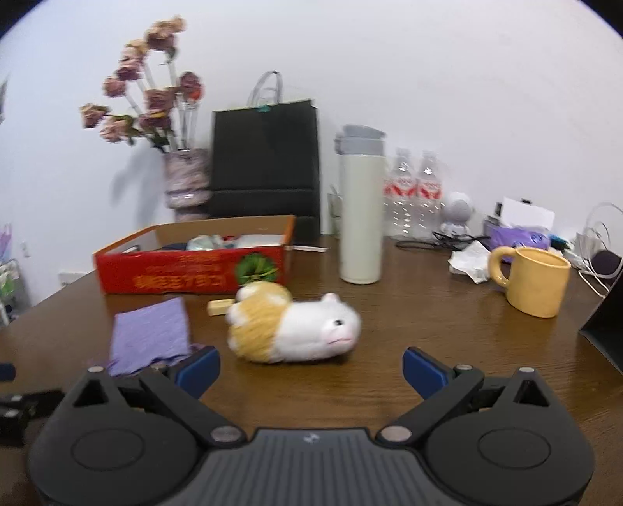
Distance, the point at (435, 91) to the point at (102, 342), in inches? 32.6 in.
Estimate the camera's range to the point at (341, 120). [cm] 63.0 cm.
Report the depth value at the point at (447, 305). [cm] 36.4 cm.
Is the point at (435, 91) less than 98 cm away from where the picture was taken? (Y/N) Y.
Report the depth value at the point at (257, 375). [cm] 24.5 cm.
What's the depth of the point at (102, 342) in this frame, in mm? 278 mm.
